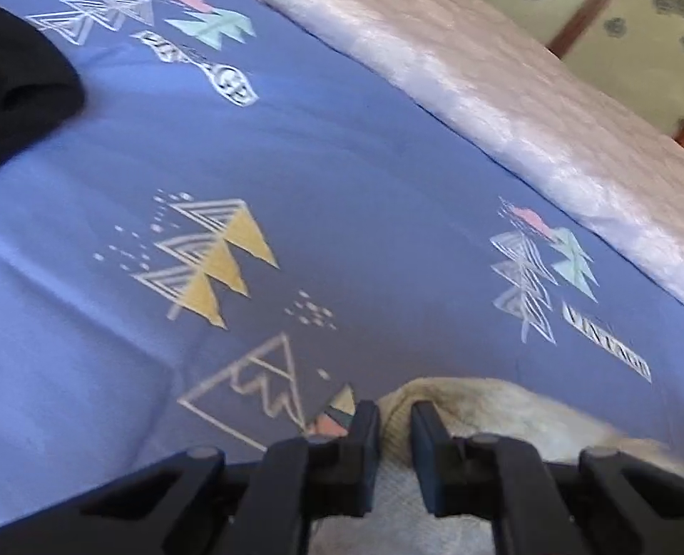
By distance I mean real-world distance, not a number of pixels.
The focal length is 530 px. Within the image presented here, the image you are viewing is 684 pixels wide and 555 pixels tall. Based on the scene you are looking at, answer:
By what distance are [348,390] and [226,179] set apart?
196 millimetres

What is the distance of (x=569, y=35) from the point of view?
5.747 ft

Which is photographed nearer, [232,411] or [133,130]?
[232,411]

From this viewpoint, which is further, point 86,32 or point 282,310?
point 86,32

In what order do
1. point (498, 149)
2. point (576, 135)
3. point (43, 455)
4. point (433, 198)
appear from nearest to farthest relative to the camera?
1. point (43, 455)
2. point (433, 198)
3. point (498, 149)
4. point (576, 135)

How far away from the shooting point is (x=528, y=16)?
5.768 feet

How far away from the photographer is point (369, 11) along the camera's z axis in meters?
0.750

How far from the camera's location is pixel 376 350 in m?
0.375

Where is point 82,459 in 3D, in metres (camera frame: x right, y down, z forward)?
(-0.125, 0.084, 0.220)

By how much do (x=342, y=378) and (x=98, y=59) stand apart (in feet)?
1.198

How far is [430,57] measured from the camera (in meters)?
0.746

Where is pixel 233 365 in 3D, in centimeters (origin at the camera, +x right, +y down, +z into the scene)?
(-6.4, 5.1, 30.5)

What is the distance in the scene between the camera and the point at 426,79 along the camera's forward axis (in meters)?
0.740

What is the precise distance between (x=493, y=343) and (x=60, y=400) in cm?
35.2

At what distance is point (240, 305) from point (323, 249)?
0.105 m

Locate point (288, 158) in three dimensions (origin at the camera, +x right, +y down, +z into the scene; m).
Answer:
(-0.051, -0.110, 0.482)

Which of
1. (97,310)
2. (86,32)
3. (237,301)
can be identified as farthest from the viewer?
(86,32)

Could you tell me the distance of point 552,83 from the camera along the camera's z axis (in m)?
1.054

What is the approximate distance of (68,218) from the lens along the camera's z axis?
310mm

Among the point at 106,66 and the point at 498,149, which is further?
the point at 498,149

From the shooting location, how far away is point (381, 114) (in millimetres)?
663

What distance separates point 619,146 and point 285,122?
0.805 metres

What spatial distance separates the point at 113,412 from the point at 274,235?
0.645 feet
